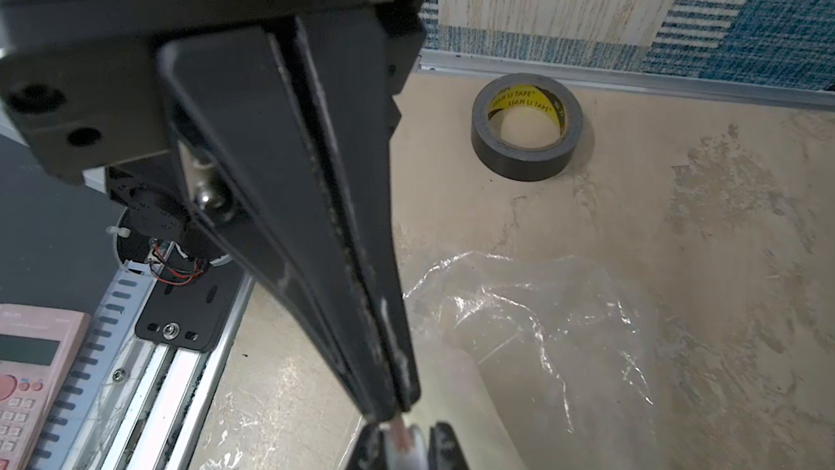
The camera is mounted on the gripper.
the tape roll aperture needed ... 10.5 centimetres
